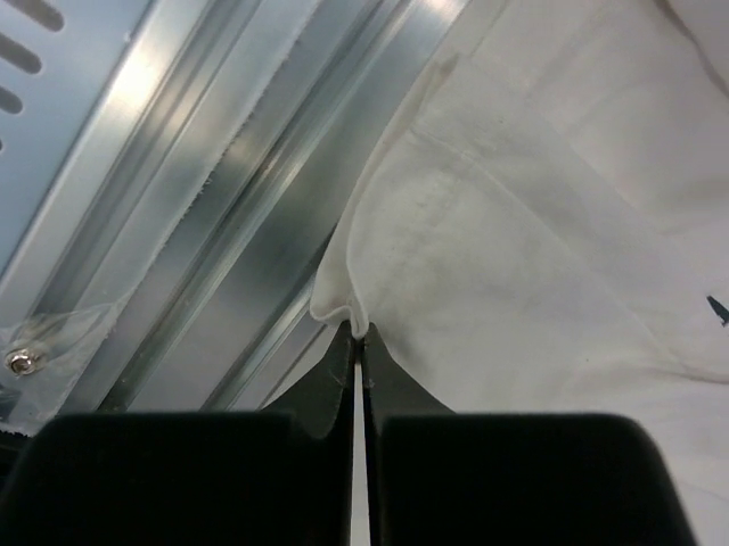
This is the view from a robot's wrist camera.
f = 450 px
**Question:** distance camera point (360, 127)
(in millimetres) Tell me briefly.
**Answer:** The photo places point (360, 127) at a depth of 128 mm.

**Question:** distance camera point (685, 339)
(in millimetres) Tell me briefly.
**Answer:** The photo places point (685, 339) at a depth of 199 mm.

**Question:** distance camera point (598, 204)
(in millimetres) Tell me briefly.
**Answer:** The photo places point (598, 204) at a depth of 162 mm.

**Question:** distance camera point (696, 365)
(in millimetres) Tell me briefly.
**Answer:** The photo places point (696, 365) at a depth of 206 mm.

